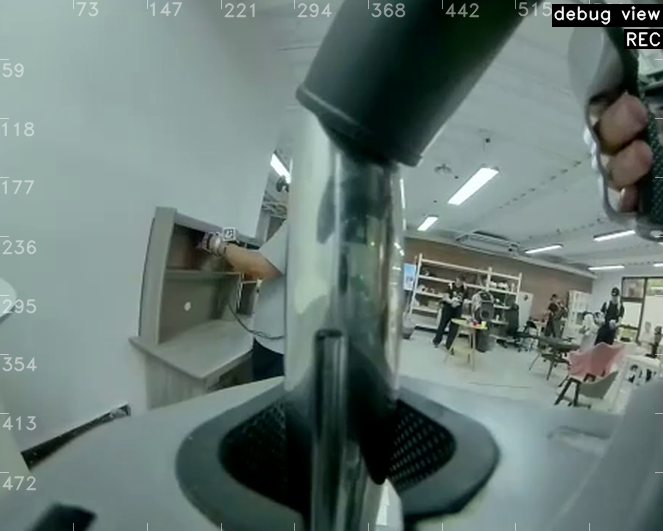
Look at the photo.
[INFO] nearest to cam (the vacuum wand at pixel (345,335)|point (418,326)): The vacuum wand at pixel (345,335)
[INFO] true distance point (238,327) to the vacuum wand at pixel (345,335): 1.47 meters
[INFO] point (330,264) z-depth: 0.08 meters
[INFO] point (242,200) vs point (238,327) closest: Point (238,327)
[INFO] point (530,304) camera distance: 4.25 meters
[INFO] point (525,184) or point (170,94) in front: Point (170,94)
